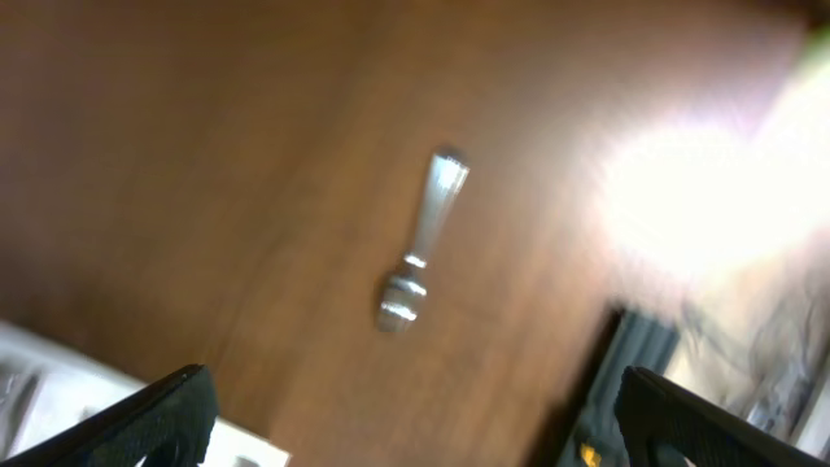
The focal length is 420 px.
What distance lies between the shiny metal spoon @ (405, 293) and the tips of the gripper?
roughly 31 cm
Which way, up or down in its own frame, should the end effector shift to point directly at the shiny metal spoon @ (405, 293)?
down
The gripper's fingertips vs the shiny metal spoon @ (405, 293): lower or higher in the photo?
lower
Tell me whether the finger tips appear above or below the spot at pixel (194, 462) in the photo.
above
